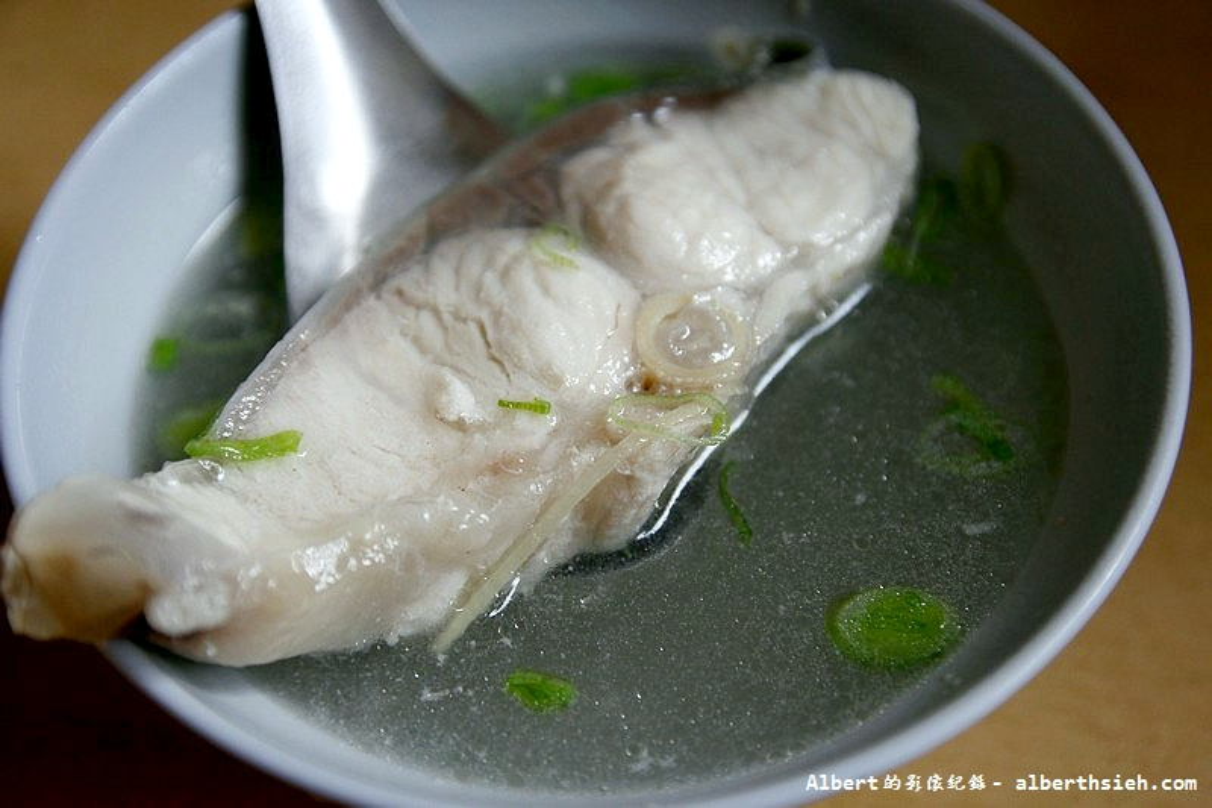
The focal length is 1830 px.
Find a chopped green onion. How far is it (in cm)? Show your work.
Pixel: (893, 628)
Edges: (826, 626), (961, 629)
Size in pixels = sqrt((961 - 826)**2 + (629 - 626)**2) = 135 px
Real size ~ 1.5 cm
Distance from the camera = focal length * real size / size in pixels = 1830 * 1.5 / 135 = 20.3 cm
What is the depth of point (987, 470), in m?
0.217
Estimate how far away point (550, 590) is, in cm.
20.9
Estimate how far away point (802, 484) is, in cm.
21.9
